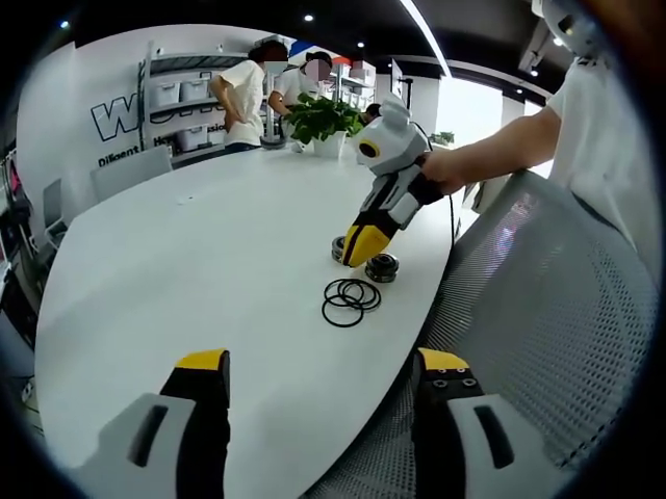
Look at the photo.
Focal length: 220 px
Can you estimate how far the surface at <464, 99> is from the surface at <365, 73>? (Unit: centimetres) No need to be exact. 246 centimetres.
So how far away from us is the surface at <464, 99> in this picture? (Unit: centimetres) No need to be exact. 349 centimetres.
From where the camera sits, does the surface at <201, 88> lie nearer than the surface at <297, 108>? Nope.
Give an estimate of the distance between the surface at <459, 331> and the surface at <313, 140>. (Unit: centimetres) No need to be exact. 95 centimetres.
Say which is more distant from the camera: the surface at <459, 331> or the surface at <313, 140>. The surface at <313, 140>.
